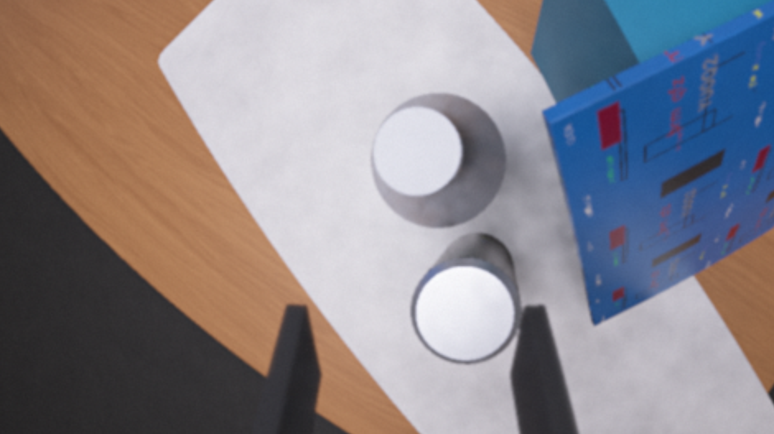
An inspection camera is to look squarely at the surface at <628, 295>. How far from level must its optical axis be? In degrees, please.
33 degrees

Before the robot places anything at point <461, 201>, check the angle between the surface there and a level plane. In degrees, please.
64 degrees

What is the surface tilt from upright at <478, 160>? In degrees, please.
26 degrees

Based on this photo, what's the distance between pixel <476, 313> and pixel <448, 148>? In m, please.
0.092 meters

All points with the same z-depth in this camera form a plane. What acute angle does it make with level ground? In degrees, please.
13 degrees

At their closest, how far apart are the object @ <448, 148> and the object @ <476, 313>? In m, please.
0.015 meters

